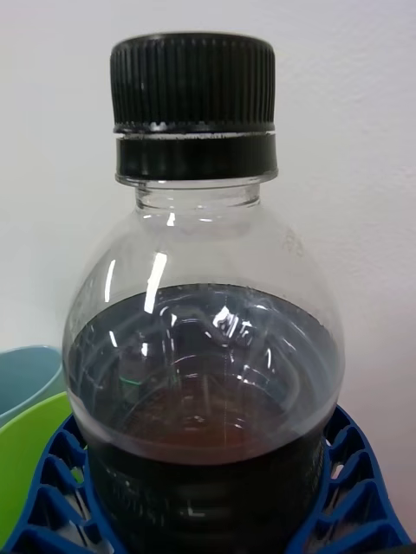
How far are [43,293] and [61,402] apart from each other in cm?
17.0

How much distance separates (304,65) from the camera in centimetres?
27.3

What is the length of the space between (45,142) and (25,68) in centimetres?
7.2

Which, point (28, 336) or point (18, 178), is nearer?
point (18, 178)

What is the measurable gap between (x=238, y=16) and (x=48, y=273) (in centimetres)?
35.2

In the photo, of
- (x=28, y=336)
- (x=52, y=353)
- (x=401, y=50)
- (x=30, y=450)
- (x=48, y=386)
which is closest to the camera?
(x=401, y=50)

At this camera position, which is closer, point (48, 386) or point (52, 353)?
point (48, 386)

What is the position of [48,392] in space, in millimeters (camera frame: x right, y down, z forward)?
(-168, 121, 362)

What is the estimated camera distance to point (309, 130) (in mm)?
288

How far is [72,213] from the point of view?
1.299ft

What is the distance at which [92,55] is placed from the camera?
0.325 meters

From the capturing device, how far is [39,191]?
39.8 centimetres

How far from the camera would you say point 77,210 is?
0.392m

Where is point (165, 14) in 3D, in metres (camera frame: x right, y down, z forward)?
(-0.035, -0.234, 0.295)

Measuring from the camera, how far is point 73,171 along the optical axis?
1.232 ft

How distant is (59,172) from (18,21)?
0.477 feet

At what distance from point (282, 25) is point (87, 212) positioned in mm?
262

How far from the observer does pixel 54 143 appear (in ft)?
1.214

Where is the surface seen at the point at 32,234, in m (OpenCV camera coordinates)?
(-0.215, -0.057, 0.424)

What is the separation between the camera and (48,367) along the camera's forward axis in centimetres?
44.1

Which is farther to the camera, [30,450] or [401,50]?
[30,450]

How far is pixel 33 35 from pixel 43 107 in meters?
0.064

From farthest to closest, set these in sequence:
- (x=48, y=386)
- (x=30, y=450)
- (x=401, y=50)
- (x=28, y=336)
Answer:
(x=28, y=336), (x=48, y=386), (x=30, y=450), (x=401, y=50)
